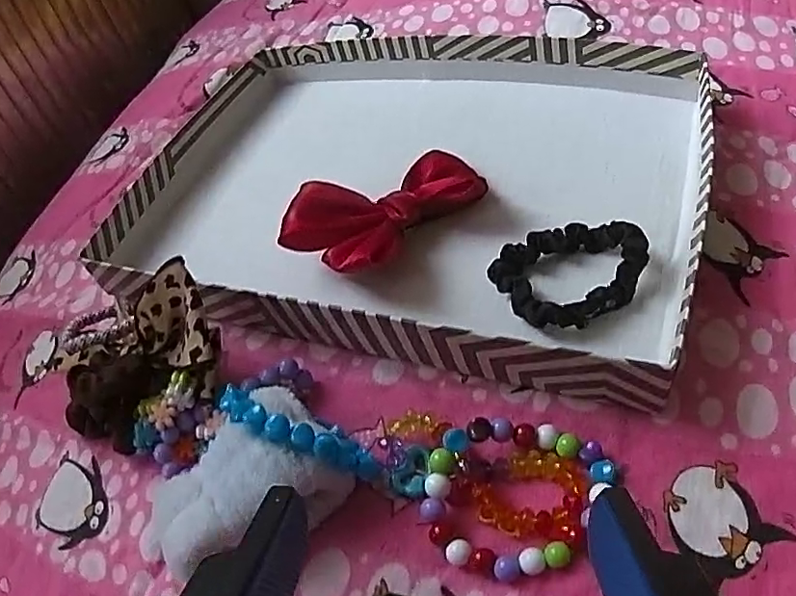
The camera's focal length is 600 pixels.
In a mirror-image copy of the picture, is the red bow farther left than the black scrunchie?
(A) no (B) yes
(A)

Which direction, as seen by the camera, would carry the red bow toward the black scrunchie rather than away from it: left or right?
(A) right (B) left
(A)

